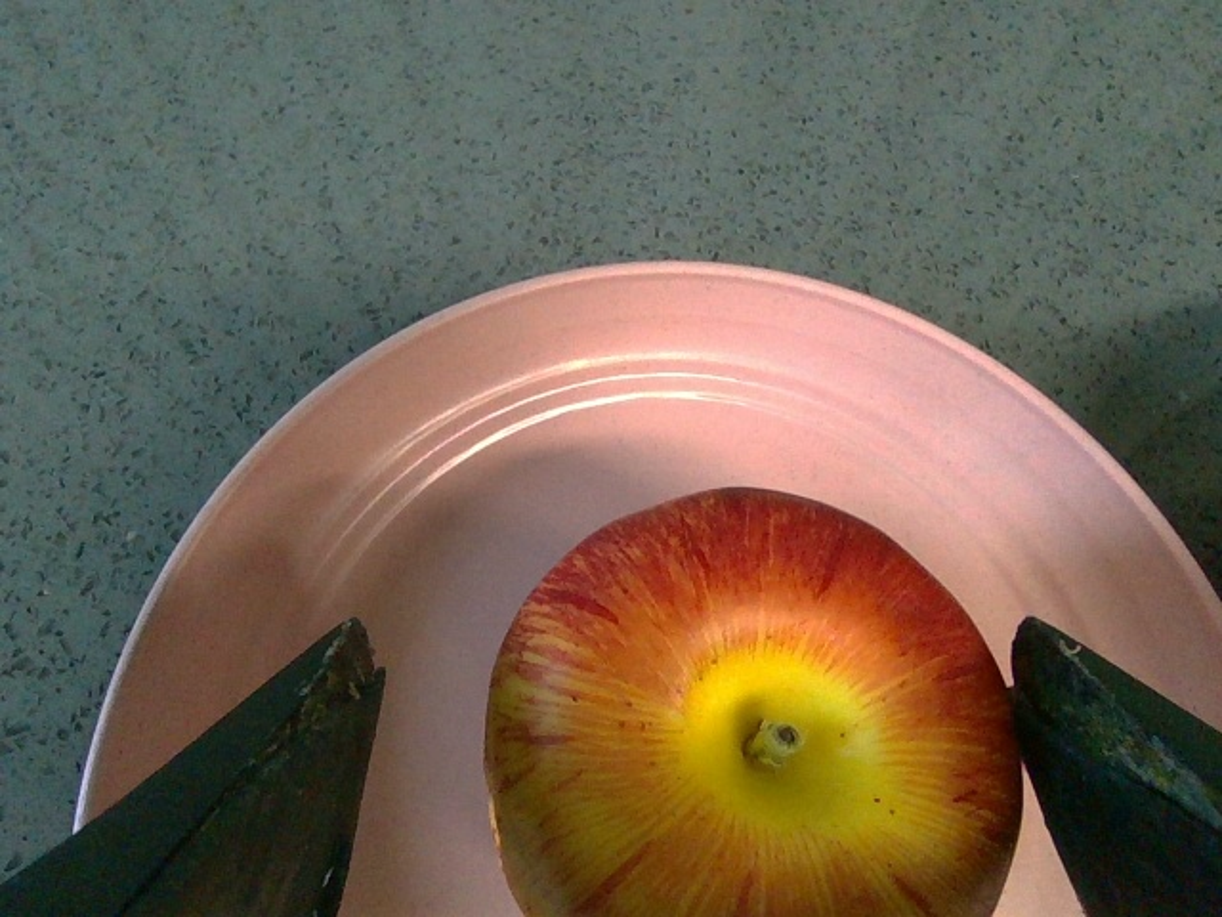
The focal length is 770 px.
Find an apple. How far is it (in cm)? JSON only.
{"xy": [749, 715], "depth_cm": 9.0}
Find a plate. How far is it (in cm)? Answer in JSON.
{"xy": [562, 402], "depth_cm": 17.0}
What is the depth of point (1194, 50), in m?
0.252
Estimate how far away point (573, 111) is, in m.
0.229
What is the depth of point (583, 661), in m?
0.093
